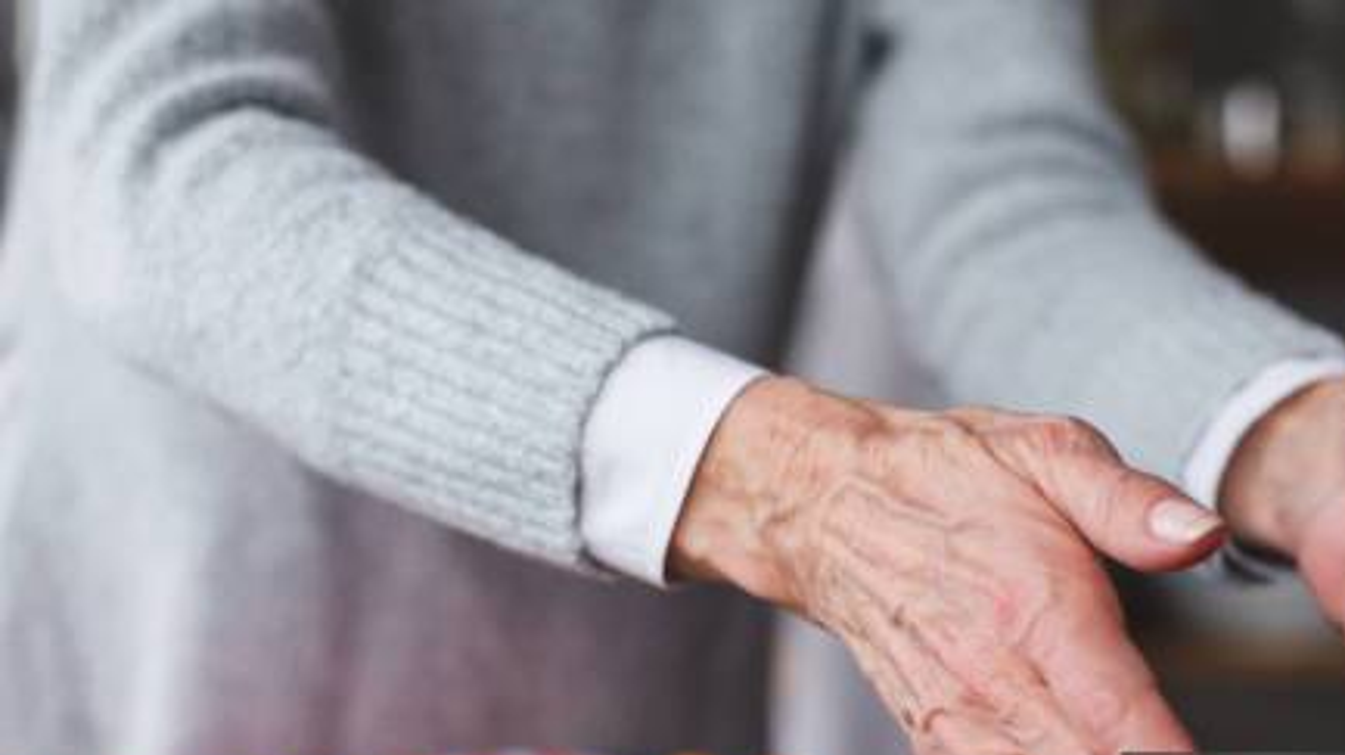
How far into the scene is the white shirt cuff at (650, 448), counting from the camera?
Options: 88.2 inches | 42.5 inches
Answer: 42.5 inches
